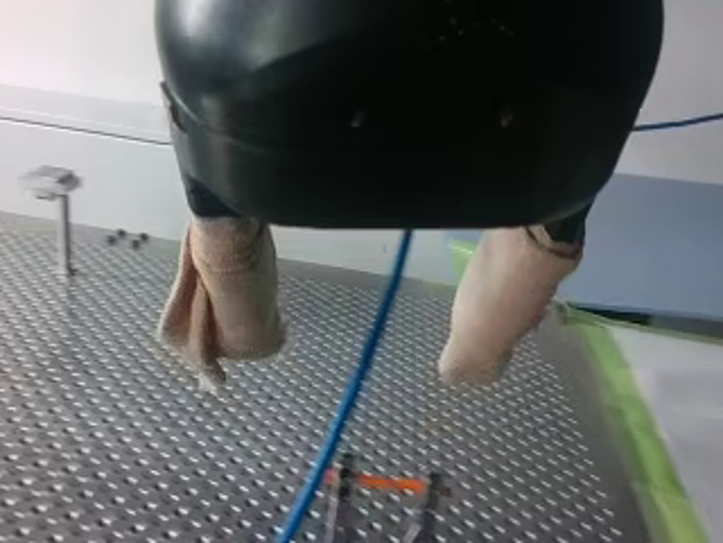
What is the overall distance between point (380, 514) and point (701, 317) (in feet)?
1.91

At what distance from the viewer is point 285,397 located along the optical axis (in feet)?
1.84

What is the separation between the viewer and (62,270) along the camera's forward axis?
2.398ft

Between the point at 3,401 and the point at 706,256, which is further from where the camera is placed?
the point at 706,256

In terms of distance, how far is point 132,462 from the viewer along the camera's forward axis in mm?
455

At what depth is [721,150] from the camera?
55.40 inches

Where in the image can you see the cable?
[371, 347]

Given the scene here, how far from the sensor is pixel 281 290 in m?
0.77

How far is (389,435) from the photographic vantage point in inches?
20.99

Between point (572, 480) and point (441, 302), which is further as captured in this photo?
point (441, 302)

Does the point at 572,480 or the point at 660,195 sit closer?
the point at 572,480

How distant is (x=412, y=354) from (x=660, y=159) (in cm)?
95.9

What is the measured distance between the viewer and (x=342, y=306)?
0.76 metres

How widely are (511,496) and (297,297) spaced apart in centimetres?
35.3

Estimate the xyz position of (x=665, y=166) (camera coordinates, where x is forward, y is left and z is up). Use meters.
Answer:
(1.409, -0.604, 0.209)

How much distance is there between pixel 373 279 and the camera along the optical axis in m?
0.85

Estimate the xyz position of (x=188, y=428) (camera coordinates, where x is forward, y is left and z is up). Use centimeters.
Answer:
(50.0, 12.8, -11.6)

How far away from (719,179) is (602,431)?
1.03 metres
